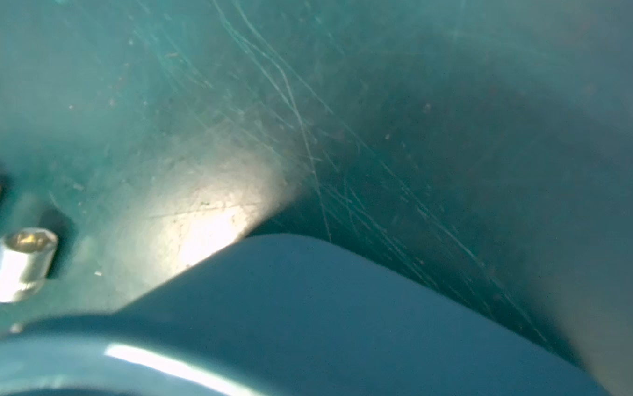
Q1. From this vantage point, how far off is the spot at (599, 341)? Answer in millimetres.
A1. 86 millimetres

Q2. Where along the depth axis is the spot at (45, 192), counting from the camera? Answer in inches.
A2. 4.6 inches

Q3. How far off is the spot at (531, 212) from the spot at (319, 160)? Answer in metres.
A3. 0.062 metres

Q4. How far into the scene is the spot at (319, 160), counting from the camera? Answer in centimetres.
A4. 9.4 centimetres

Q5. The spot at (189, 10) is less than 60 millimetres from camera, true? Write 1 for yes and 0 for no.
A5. 0

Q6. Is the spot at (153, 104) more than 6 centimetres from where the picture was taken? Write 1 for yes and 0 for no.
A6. 1

